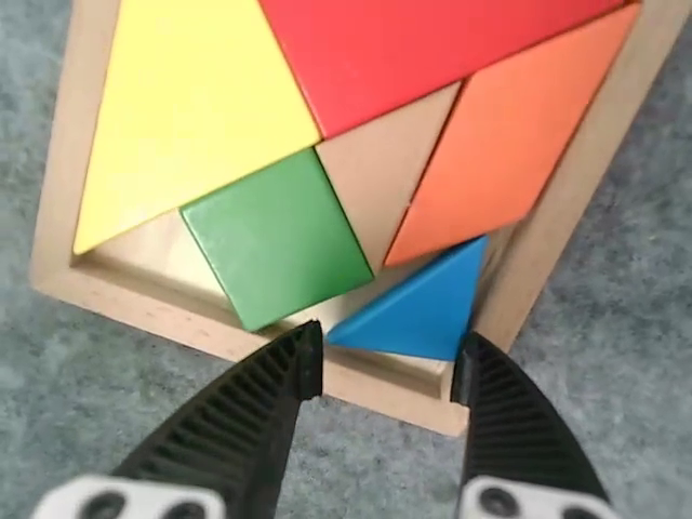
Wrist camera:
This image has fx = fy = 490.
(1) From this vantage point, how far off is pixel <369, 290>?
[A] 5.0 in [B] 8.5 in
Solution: [A]
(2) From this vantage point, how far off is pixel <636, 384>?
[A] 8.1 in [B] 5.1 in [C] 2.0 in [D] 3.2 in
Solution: [B]
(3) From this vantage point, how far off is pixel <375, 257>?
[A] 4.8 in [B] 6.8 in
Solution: [A]
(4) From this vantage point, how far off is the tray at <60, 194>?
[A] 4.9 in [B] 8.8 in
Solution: [A]
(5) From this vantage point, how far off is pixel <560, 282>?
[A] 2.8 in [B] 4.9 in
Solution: [B]
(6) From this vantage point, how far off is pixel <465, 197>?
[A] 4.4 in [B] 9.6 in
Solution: [A]
